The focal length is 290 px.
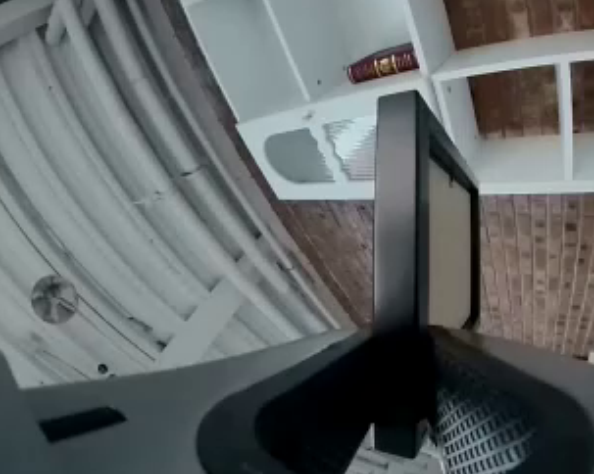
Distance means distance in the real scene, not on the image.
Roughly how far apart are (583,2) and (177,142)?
1611mm

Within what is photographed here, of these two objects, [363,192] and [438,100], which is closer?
[438,100]

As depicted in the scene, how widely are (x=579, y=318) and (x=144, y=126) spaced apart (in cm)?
229.0

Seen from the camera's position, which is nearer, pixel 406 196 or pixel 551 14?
pixel 406 196

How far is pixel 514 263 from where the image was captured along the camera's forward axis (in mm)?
1020

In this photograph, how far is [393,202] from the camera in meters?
0.106

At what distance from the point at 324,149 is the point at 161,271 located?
143.9 centimetres

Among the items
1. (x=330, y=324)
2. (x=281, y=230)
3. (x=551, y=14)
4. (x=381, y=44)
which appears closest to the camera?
(x=551, y=14)

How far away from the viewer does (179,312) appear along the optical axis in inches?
75.73

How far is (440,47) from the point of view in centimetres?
49.4

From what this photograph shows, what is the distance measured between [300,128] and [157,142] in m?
0.981

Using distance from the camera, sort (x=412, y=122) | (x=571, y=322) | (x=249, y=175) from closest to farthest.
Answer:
1. (x=412, y=122)
2. (x=571, y=322)
3. (x=249, y=175)

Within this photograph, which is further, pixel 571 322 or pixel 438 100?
pixel 571 322

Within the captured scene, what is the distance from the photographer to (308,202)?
5.160ft

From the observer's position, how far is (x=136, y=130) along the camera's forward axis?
125.6 centimetres

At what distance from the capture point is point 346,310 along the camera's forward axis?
92.19 inches

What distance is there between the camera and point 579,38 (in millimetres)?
305

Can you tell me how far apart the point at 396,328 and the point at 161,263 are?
191.2 centimetres

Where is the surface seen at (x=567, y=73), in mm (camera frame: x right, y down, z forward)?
(426, -260, 295)

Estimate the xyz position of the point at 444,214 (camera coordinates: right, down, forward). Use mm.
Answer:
(69, -9, 129)

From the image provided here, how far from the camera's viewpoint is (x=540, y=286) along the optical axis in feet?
3.354

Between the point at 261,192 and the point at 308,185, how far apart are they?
3.021ft

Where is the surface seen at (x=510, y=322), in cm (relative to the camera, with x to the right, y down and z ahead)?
(109.5, 51.7, 131.5)
